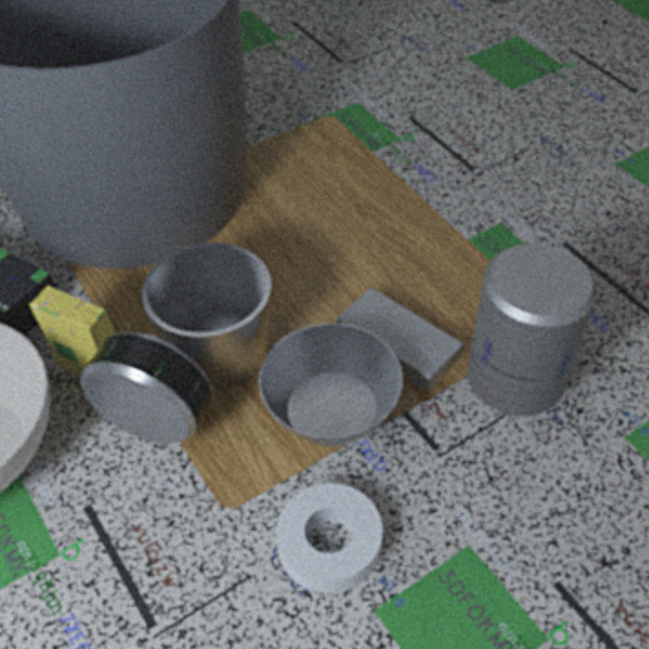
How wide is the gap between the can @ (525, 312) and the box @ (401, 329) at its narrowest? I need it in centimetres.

0.8 cm

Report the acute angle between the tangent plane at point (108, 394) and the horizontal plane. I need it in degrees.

90°

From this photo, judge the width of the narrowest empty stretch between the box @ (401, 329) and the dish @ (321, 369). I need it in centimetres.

1.6 cm

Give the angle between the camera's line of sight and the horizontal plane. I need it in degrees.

50°

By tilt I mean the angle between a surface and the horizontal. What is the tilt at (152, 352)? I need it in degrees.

14°

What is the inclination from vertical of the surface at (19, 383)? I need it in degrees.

37°

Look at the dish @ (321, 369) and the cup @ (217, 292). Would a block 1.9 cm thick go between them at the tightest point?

No

